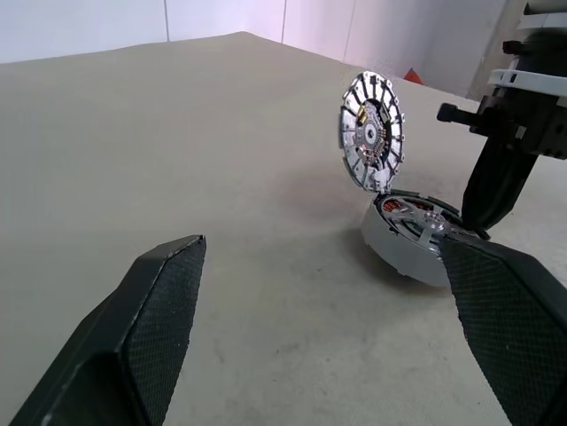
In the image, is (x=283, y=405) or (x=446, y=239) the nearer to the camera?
(x=446, y=239)

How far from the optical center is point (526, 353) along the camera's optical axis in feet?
0.218

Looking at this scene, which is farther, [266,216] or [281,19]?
[281,19]

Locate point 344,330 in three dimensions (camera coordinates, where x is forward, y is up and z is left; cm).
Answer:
(21.5, -7.1, -3.6)

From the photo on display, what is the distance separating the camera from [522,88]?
0.210 meters

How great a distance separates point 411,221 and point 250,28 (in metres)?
0.782

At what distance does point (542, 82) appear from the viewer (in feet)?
0.660

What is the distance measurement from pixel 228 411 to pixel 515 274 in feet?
0.488

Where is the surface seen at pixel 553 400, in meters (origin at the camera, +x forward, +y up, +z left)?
(0.061, -0.033, -0.047)

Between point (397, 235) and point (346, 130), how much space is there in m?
0.078

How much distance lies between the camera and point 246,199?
304mm

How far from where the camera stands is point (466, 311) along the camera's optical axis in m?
0.089

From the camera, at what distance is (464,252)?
0.291ft

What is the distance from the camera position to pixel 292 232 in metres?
0.279

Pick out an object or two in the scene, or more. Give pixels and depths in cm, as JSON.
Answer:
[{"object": "slotted silver lid", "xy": [371, 132], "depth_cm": 25.0}]

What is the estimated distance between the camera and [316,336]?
8.24 inches

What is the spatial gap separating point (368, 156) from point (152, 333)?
21.1 cm

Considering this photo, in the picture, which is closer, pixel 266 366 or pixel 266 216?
pixel 266 366
